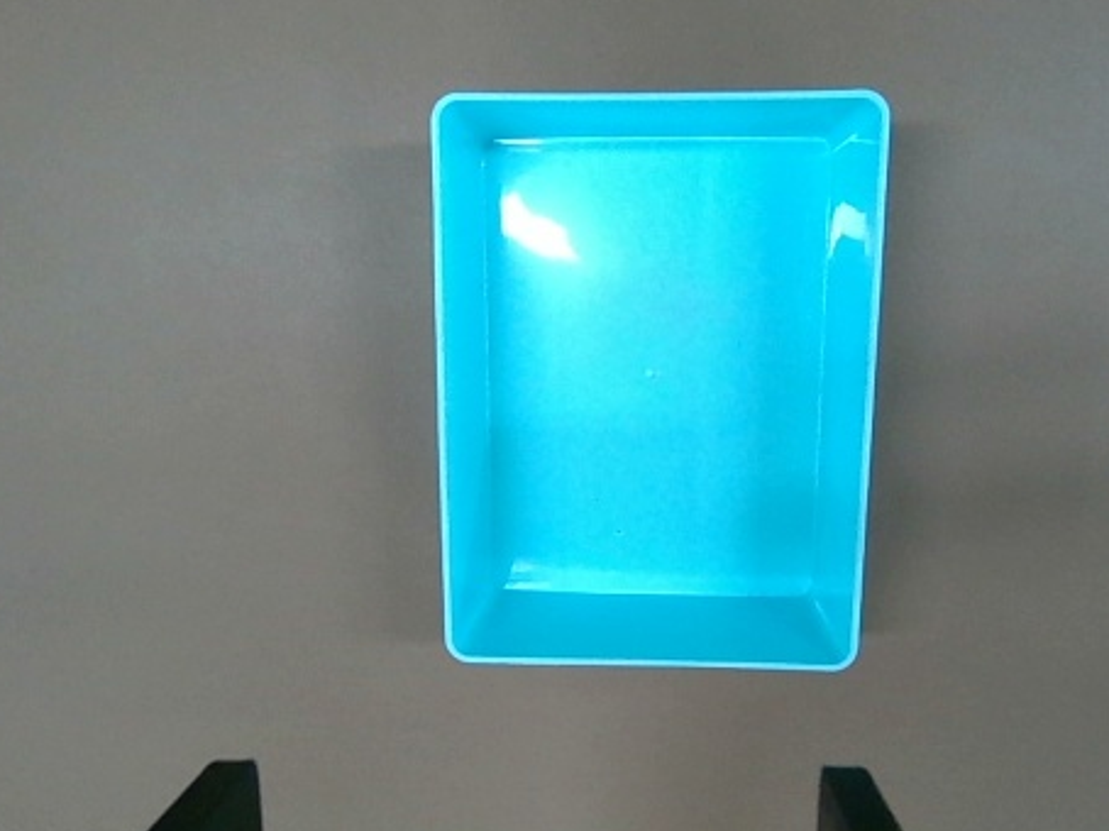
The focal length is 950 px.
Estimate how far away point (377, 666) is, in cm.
67.6
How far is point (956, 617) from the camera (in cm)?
64.8
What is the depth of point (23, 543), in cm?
67.0
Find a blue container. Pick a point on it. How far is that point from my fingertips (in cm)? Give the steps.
Where the fingertips would meet: at (539, 820), depth: about 16.4 cm
Blue container: at (658, 257), depth: about 61.0 cm
Forward = object depth - fingertip depth = 61.0 - 16.4 = 44.6 cm
Right of the fingertips: about 4.9 cm
Down from the fingertips: about -19.4 cm
Distance = sqrt(forward^2 + right^2 + down^2) = sqrt(44.6^2 + 4.9^2 + (-19.4)^2) = 48.9 cm
